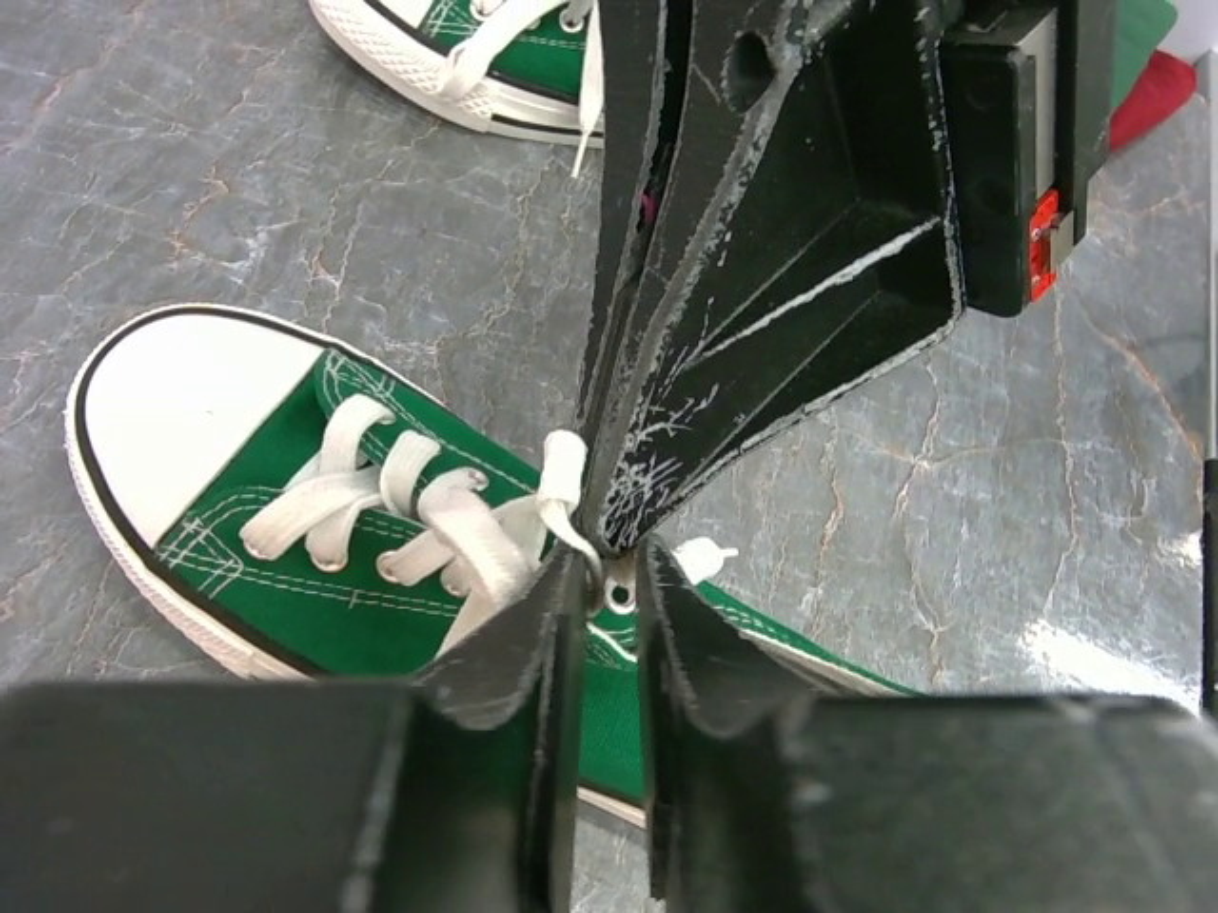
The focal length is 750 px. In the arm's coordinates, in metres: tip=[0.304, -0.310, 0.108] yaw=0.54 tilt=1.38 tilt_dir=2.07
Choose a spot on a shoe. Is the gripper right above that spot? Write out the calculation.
Shoe: pixel (252, 457)
Going straight down, the gripper lands at: (611, 552)
Error right in the image: about -0.085 m
Error up in the image: about 0.038 m
Image right, in the arm's axes = (cos(yaw), sin(yaw)) = (cos(0.54), sin(0.54)) = (0.858, 0.514)
Image up, in the arm's axes = (-sin(yaw), cos(yaw)) = (-0.514, 0.858)
Move = error right * image right + error up * image up = -0.085 * (0.858, 0.514) + 0.038 * (-0.514, 0.858) = (-0.092, -0.011) m
New position = tip + move = (0.304, -0.310) + (-0.092, -0.011) = (0.212, -0.321) m
Distance to move = sqrt((-0.092)^2 + (-0.011)^2) = 0.093 m
Lined up (within 0.02 m)? 0.093 >= 0.02, so no
